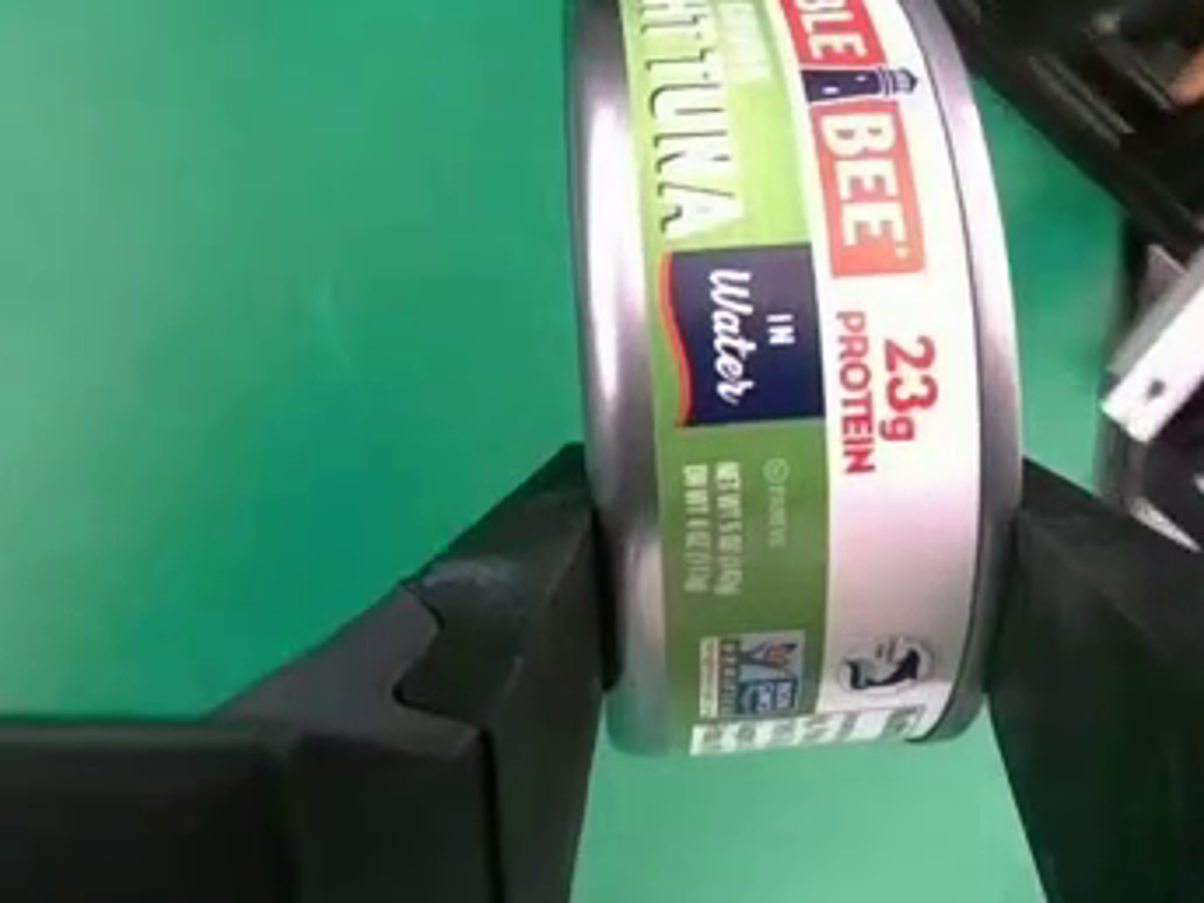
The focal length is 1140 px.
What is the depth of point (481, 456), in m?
0.248
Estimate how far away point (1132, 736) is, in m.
0.062
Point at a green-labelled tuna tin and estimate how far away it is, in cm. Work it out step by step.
Pixel: (789, 218)
Edge pixels: (587, 370), (1013, 343)
Apparent size = sqrt((1013 - 587)^2 + (370 - 343)^2) = 427 px
Real size ≈ 3.4 cm
Distance from the camera = focal length * real size / apparent size = 1140 * 3.4 / 427 = 9.1 cm
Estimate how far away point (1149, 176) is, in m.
0.458
